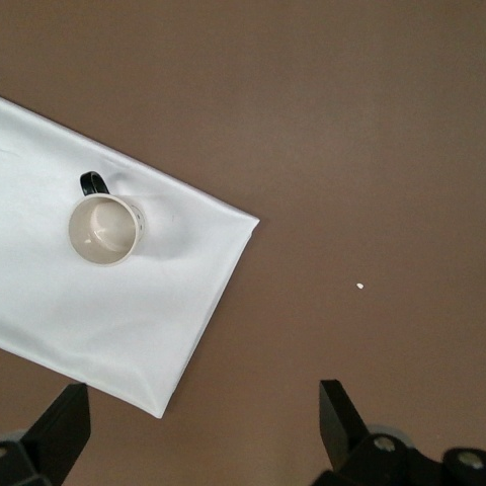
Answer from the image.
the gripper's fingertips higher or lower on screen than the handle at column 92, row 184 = lower
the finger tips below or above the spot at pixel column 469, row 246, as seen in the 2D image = below
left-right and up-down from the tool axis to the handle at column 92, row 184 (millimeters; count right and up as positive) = (-168, 97)
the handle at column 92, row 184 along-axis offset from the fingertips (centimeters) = 36.5
